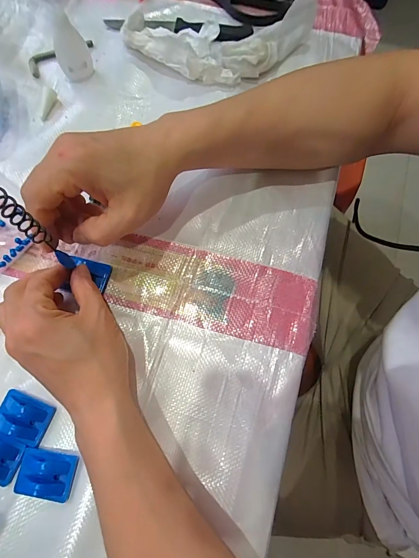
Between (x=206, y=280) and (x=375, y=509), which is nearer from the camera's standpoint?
(x=206, y=280)

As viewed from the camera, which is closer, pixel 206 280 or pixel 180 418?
pixel 180 418

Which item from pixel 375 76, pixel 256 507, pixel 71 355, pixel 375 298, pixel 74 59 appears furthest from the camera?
pixel 375 298

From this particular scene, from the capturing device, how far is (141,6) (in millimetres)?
405

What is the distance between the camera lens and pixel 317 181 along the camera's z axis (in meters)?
0.335

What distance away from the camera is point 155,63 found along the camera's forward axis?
0.373 metres

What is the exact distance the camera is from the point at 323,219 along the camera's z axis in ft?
1.048

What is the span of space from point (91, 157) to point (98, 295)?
0.104 meters

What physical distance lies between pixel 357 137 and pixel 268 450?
0.296 metres

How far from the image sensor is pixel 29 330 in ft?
0.639

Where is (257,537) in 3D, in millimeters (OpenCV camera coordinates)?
(38, 206, 226)

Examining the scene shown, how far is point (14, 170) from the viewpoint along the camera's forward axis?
322mm

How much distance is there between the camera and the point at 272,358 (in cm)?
27.0

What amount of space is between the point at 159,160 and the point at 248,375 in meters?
0.193

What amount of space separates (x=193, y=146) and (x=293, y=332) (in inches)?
7.20

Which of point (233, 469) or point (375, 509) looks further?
point (375, 509)

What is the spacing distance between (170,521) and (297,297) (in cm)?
20.7

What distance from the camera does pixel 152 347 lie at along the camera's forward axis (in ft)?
0.883

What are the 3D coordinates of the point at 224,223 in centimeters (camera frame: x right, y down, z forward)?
(1.4, -5.5, 31.1)

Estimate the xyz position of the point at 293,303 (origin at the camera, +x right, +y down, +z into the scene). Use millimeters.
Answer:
(79, 25, 287)

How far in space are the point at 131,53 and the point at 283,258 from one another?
0.998ft

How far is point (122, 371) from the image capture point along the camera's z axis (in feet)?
0.738

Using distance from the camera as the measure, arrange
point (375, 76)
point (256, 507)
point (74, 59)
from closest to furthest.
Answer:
point (256, 507) < point (375, 76) < point (74, 59)
